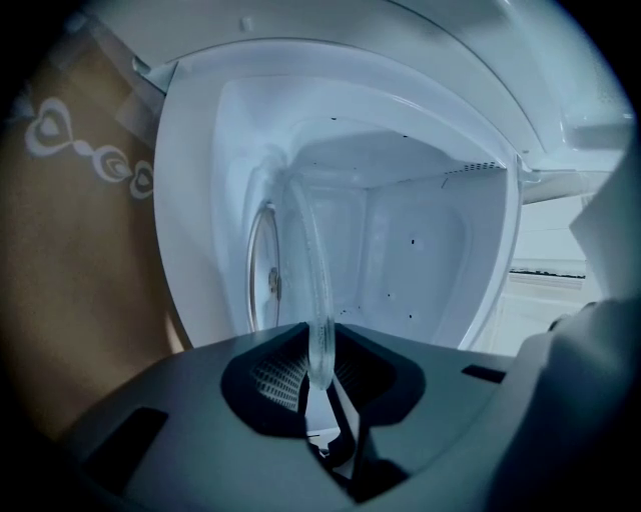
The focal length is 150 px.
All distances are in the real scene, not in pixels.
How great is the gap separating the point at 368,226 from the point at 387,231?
0.055m

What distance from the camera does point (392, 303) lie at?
9.72 inches

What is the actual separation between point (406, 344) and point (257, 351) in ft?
0.242

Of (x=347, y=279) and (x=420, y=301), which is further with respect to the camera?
(x=347, y=279)

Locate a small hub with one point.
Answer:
[264,280]

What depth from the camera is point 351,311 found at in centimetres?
34.0

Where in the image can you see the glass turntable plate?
[311, 291]

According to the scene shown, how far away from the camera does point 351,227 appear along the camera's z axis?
320 mm

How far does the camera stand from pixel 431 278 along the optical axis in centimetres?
16.0

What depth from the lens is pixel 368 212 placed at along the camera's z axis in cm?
29.9

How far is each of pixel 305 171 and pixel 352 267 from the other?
8.80 inches

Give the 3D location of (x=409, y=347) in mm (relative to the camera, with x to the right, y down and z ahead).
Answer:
(44, 47, 61)

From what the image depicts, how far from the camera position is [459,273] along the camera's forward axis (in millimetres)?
112

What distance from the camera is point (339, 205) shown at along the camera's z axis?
1.002 ft

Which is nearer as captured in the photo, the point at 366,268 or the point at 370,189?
the point at 370,189

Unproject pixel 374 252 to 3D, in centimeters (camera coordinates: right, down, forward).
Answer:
(10.9, -0.2, 29.6)

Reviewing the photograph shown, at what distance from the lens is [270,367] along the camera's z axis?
6.3cm

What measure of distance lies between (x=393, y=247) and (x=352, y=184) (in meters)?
0.139

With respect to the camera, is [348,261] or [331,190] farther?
[348,261]
